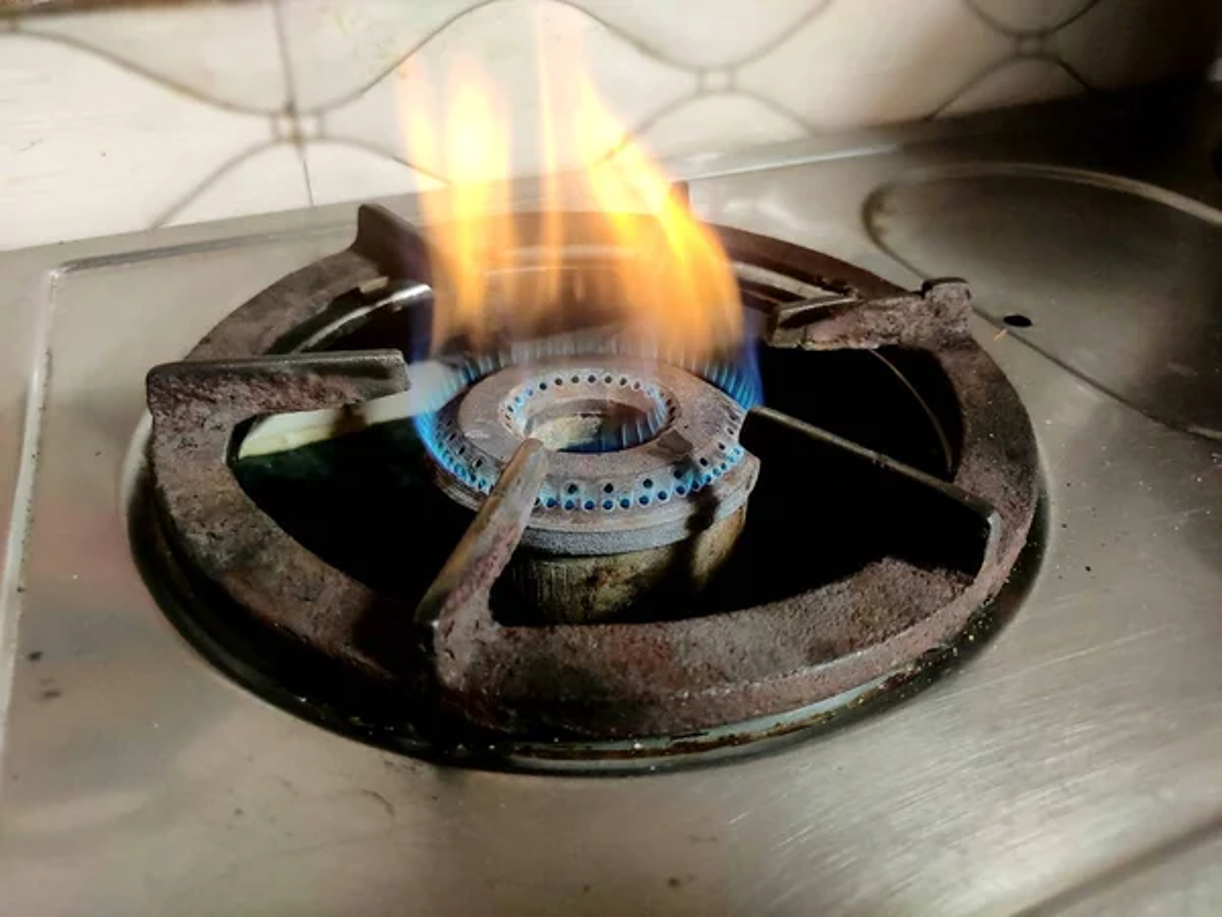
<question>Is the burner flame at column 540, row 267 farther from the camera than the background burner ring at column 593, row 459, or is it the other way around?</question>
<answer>burner flame</answer>
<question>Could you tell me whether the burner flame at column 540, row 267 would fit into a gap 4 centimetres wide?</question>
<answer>No.</answer>
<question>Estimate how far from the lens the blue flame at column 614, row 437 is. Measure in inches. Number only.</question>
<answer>18.5</answer>
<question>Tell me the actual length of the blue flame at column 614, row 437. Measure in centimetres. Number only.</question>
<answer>9.6</answer>
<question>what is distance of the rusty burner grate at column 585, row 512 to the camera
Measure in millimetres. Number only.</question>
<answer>418</answer>
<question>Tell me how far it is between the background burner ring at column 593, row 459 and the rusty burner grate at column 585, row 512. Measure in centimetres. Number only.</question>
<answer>1.9</answer>
